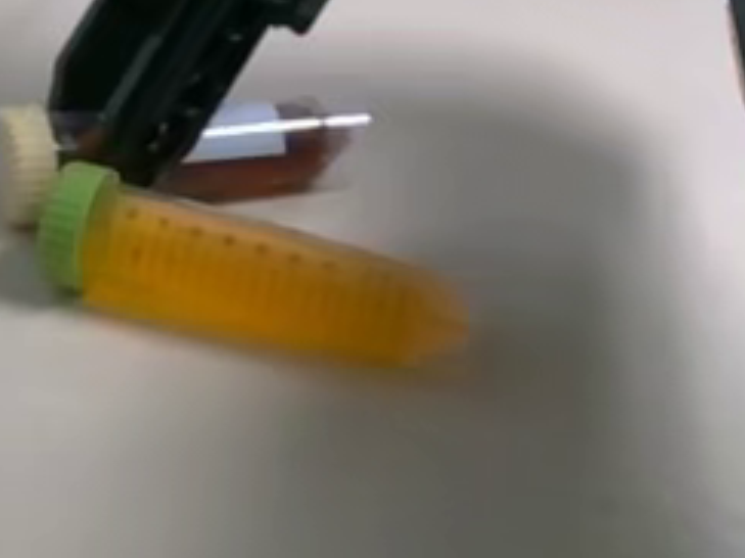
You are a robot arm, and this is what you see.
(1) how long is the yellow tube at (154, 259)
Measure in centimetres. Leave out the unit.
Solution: 10.9
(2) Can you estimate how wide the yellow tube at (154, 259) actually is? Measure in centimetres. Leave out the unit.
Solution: 3.2
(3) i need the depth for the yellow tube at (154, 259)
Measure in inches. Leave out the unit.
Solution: 12.2
